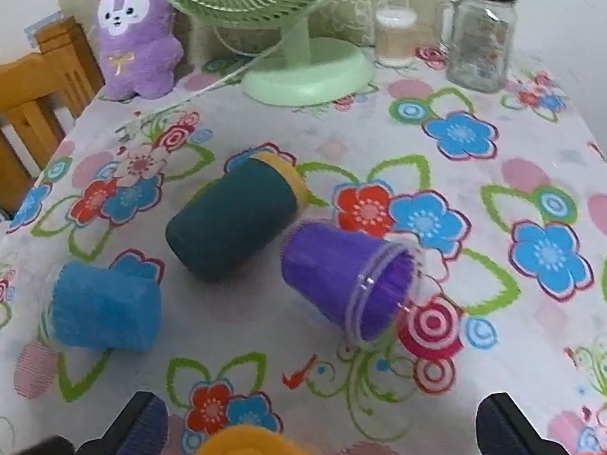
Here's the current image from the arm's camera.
Between the purple cup at [356, 276] and the purple plush toy at [140, 52], the distance is 47.2 centimeters.
The estimate for the length of the purple cup is 9.4 centimeters.
Of the purple cup and the purple plush toy, the one sitting further away is the purple plush toy.
The purple cup is approximately 5.9 centimeters in width.
